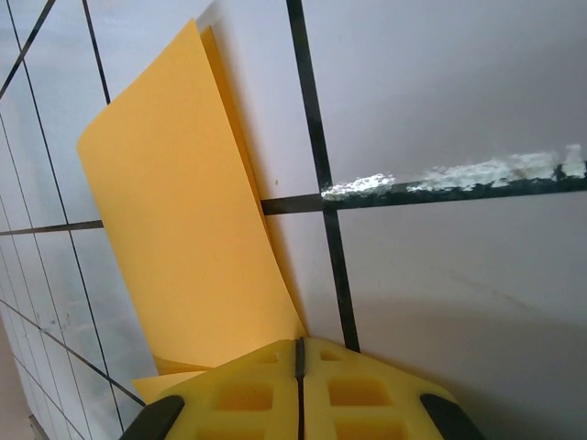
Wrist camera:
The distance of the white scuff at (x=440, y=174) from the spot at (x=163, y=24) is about 9.2 centimetres.
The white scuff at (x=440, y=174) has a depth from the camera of 6.2 centimetres.
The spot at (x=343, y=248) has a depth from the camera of 7.9 centimetres.
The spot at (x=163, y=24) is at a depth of 10.6 centimetres.
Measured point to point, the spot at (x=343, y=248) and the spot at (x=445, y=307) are 2.4 centimetres apart.
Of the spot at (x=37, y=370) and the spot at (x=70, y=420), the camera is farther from the spot at (x=37, y=370).
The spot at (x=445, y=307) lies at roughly 6.6 centimetres from the camera.
